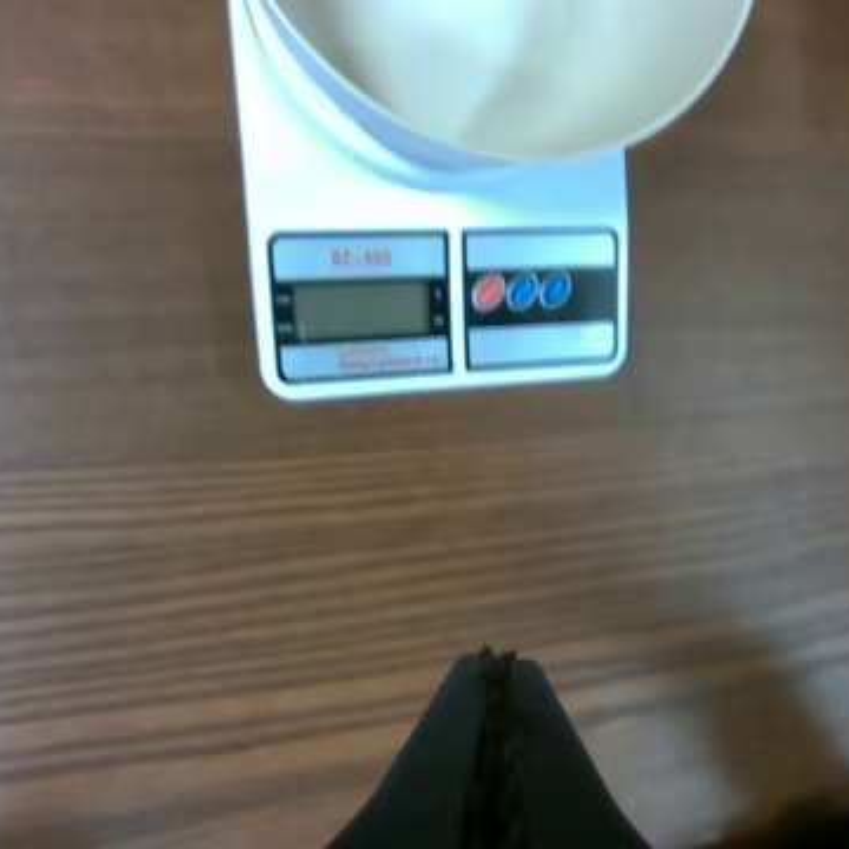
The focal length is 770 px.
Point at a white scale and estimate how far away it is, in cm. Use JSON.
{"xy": [439, 279], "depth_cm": 29.8}
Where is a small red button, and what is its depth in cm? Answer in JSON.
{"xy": [491, 284], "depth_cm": 30.6}
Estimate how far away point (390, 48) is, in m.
0.269
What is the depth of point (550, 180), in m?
0.306
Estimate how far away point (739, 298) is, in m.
0.365
